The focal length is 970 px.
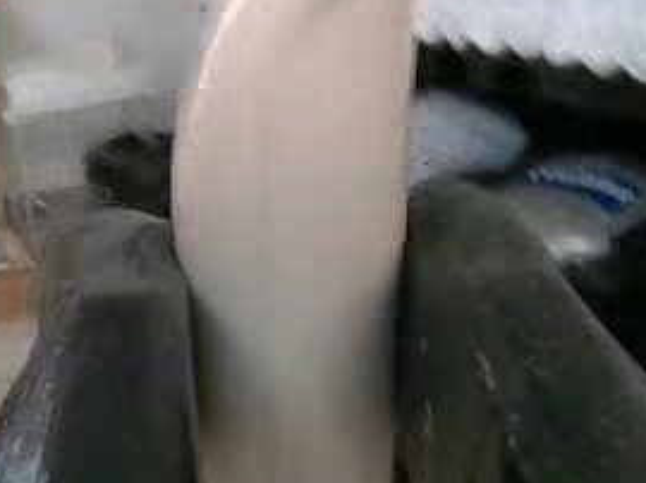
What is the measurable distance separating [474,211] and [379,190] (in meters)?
0.011

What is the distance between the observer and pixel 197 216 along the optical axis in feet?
0.265

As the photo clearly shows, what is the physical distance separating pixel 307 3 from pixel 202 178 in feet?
0.057

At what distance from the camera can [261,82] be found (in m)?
0.073

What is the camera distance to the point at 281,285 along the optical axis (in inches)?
3.23

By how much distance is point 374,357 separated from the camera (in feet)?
0.292

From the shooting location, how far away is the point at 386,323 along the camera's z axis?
0.088m

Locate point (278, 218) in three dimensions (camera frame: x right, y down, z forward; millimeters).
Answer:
(-4, -2, 79)

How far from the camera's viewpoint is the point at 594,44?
1.044 metres

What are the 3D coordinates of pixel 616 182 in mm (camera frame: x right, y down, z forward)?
(315, -64, 1092)

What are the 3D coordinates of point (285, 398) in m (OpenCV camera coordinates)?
(-0.003, 0.014, 0.088)

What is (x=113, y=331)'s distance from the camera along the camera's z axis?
69mm

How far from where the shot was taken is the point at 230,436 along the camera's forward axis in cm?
9.0

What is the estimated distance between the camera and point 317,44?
7.2cm

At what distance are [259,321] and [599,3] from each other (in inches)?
40.30

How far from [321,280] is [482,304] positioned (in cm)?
1.4
